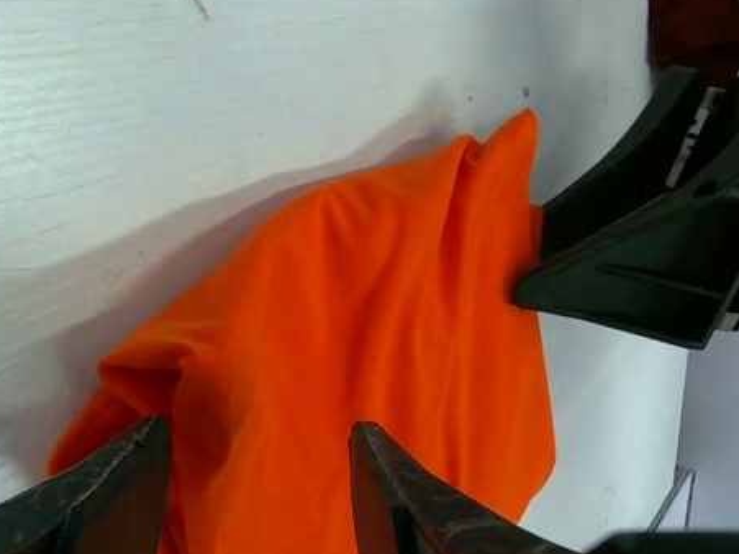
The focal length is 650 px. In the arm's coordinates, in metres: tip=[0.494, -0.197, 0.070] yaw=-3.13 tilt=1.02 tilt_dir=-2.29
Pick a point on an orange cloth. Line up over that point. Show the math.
Orange cloth: pixel (361, 307)
Where the gripper would land: (181, 411)
Gap right in the picture ≈ 0.076 m
Gap up in the picture ≈ 0.021 m
Picture right, in the arm's axes = (cos(yaw), sin(yaw)) = (cos(-3.13), sin(-3.13)) = (-1.000, -0.012)
Picture up, in the arm's axes = (-sin(yaw), cos(yaw)) = (0.012, -1.000)
Move = gap right × picture right + gap up × picture up = 0.076 × (-1.000, -0.012) + 0.021 × (0.012, -1.000) = (-0.076, -0.022) m
Goal = tip + move = (0.494, -0.197) + (-0.076, -0.022) = (0.418, -0.219) m
Distance to move = √((-0.076)² + (-0.022)²) = 0.079 m
Lined up before the move (within 0.02 m)? 0.079 ≥ 0.02, so no
